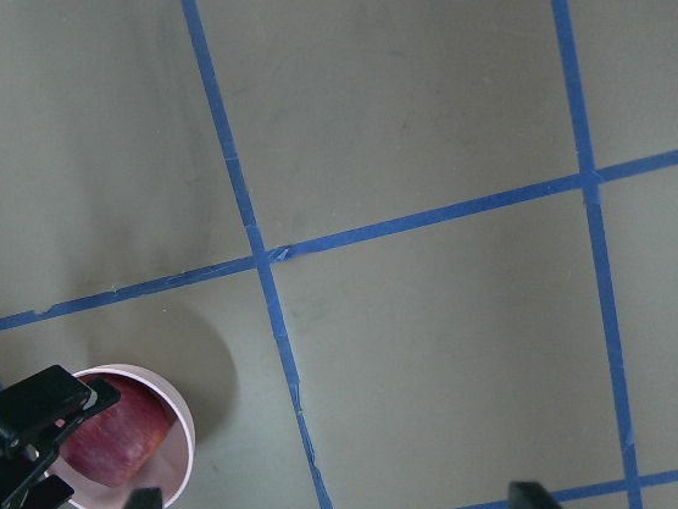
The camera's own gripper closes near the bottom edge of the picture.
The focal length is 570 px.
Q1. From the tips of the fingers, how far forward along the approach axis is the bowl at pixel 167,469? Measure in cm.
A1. 26.5

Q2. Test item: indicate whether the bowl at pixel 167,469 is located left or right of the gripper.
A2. left

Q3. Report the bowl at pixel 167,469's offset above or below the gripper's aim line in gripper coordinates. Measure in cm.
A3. 10.4 down

